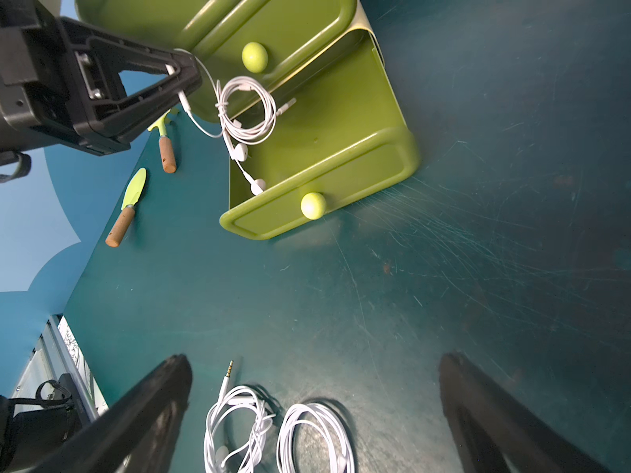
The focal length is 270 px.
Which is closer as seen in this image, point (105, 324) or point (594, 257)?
point (594, 257)

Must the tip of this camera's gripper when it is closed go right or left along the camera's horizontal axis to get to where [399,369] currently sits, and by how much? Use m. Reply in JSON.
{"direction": "right", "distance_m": 0.065}

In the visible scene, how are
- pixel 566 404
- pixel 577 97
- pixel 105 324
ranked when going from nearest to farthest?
pixel 566 404 → pixel 577 97 → pixel 105 324

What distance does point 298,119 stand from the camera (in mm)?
341

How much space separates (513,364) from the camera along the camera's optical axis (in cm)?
17.5

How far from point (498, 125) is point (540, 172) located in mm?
51

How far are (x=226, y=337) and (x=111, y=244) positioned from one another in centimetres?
34.7

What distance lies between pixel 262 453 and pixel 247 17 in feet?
1.15

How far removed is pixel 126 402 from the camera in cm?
6.9

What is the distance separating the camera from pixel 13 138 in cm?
16.5

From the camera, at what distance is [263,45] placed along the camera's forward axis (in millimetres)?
236

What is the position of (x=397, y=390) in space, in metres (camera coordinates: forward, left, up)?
(0.202, -0.060, -0.105)

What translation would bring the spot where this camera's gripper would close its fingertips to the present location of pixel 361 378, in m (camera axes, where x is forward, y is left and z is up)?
(0.120, -0.039, -0.058)

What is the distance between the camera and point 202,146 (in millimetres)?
482

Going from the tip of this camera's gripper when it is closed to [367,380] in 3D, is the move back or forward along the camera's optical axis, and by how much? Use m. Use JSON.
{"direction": "forward", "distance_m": 0.117}

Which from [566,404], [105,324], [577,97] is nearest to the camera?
[566,404]

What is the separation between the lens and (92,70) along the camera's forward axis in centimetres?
16.2

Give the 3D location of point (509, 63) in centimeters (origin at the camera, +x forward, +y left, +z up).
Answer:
(23.5, -17.2, 14.3)

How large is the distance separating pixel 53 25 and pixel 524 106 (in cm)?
33.5

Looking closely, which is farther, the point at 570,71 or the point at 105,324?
the point at 105,324

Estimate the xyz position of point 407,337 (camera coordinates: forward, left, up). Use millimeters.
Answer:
(210, -70, -72)

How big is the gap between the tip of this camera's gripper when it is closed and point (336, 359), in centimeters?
14.5

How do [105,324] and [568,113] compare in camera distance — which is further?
[105,324]

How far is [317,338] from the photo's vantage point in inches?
9.72

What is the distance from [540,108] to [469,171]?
6.6 centimetres

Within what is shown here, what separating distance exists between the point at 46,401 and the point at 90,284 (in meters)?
0.22

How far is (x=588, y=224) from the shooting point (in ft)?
0.58
